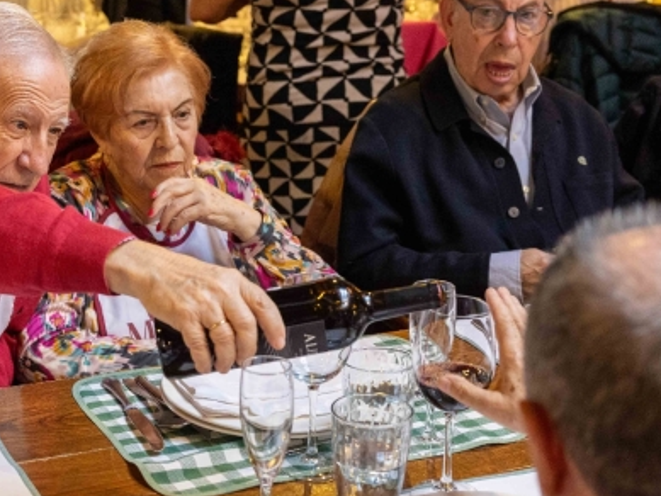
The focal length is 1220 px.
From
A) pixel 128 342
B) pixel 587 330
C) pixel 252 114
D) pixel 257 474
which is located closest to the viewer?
pixel 587 330

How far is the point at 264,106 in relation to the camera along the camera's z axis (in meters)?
3.85

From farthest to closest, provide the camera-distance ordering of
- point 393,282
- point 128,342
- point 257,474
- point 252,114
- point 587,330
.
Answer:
point 252,114 → point 393,282 → point 128,342 → point 257,474 → point 587,330

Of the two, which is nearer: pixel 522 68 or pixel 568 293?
pixel 568 293

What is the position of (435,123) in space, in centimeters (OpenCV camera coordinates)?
(22, -26, 260)

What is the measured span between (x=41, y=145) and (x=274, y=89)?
188 cm

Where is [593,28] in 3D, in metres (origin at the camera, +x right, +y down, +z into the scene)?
(0.90, -0.76, 4.31)

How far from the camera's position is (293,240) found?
2.43 meters

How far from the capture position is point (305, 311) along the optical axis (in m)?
1.63

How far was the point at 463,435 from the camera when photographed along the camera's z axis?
1736mm

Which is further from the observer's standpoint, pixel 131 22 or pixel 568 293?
pixel 131 22

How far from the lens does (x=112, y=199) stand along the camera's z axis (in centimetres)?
236

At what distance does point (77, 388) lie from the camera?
6.00 ft

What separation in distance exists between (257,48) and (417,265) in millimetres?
1568

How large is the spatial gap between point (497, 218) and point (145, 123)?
787 mm

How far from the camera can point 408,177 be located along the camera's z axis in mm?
2571

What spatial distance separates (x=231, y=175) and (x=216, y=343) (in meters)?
1.04

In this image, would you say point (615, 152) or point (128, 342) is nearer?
point (128, 342)

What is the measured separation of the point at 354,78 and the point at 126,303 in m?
1.74

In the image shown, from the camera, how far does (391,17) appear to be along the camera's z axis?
12.6 ft

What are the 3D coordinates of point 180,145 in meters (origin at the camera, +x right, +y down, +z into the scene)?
(-0.29, -0.20, 2.35)

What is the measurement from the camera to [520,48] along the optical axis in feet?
8.58

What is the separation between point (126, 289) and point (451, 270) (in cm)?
114
